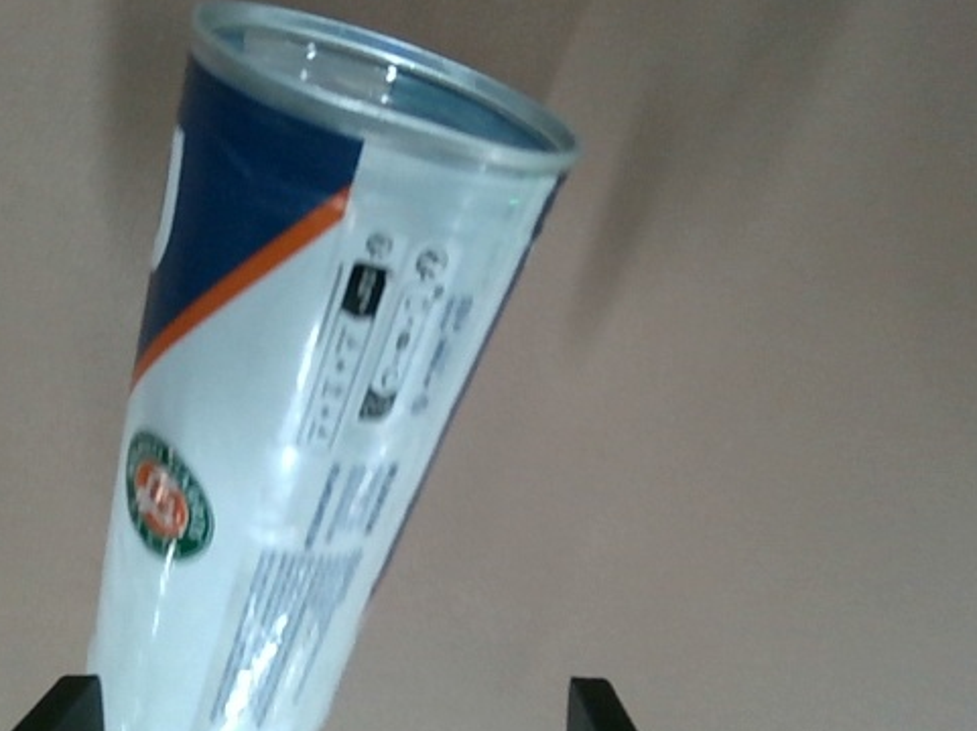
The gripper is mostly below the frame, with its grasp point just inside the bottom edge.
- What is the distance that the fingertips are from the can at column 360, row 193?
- ~10.7 cm
